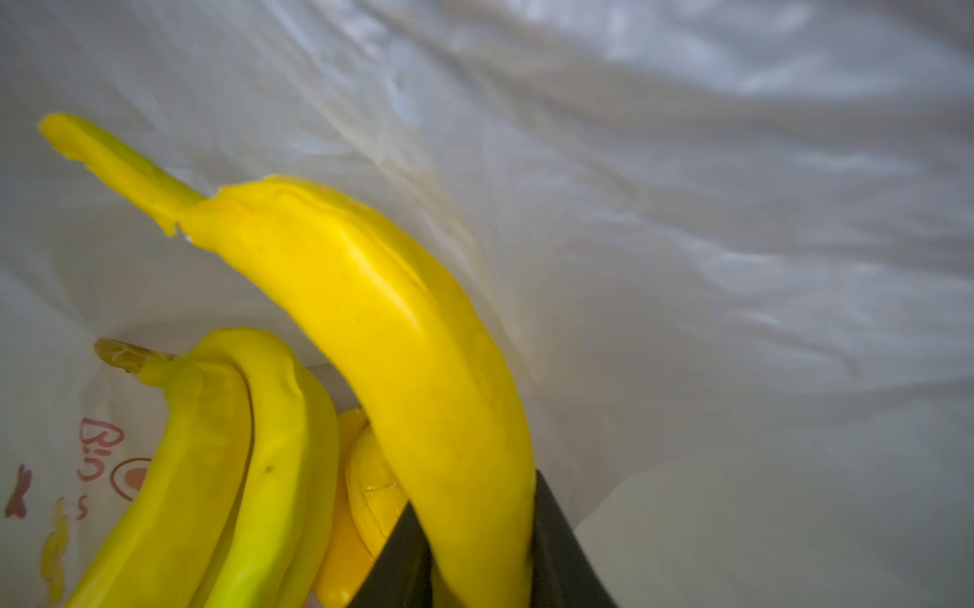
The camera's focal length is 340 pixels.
[INFO] tool-frame move to the banana seen at (367, 292) (cm; count right and up and forward as positive): (-2.0, +6.3, -1.0)
